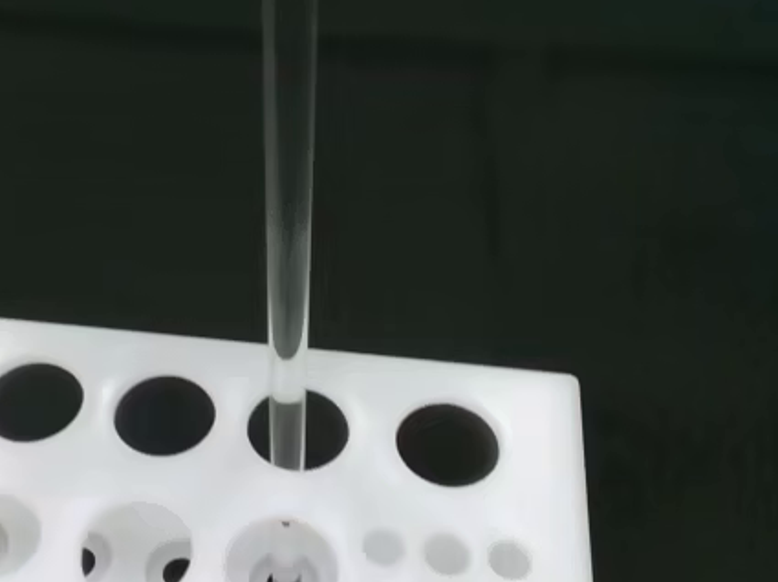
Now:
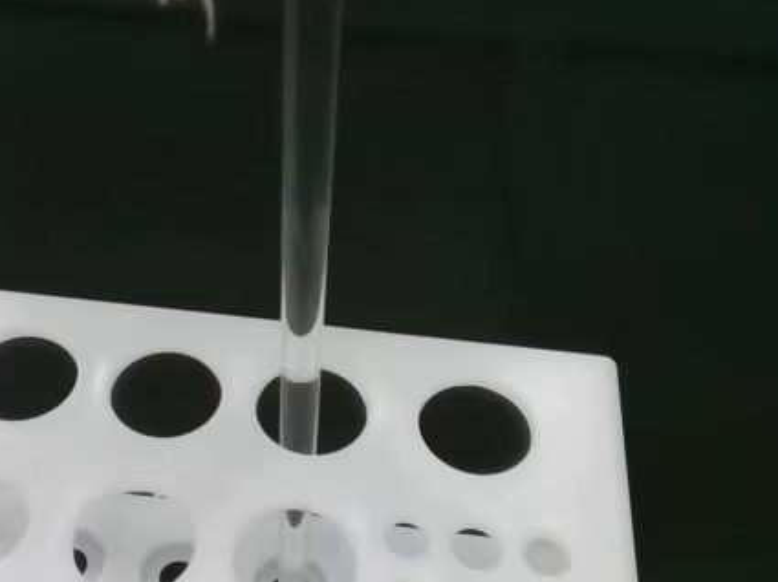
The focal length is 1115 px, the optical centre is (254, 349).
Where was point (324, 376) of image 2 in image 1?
[309, 395]
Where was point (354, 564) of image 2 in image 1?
[336, 570]
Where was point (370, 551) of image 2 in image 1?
[351, 558]
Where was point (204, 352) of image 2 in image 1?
[199, 375]
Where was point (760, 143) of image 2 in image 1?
[733, 146]
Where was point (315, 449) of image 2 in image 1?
[302, 464]
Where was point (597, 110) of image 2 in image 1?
[577, 115]
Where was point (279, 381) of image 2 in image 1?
[268, 402]
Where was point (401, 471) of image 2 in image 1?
[379, 484]
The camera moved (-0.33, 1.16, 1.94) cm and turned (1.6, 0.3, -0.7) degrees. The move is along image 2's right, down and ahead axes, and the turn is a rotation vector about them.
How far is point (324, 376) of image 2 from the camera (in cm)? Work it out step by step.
In image 1: (309, 395)
Lens distortion: small
Without the rotation = (309, 395) rotated by (-1.6, -0.3, 0.7) degrees = (302, 427)
Disparity in y = 427 - 376 = 51 px
Pixels from centre = 427 - 349 = 78 px
Depth = (focal length * move down - pixels from centre * move ahead) / disparity = (1115 * 1.16 - 78 * 1.94) / 51 = (1293.4 - 151.32) / 51 = 1142.08 / 51 = 22.4 cm
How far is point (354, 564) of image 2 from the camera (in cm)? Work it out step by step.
In image 1: (336, 570)
Lens distortion: small
Without the rotation = (336, 570) rotated by (-1.6, -0.3, 0.7) degrees = (328, 603)
Disparity in y = 603 - 564 = 39 px
Pixels from centre = 603 - 349 = 254 px
Depth = (focal length * move down - pixels from centre * move ahead) / disparity = (1115 * 1.16 - 254 * 1.94) / 39 = (1293.4 - 492.76) / 39 = 800.64 / 39 = 20.5 cm
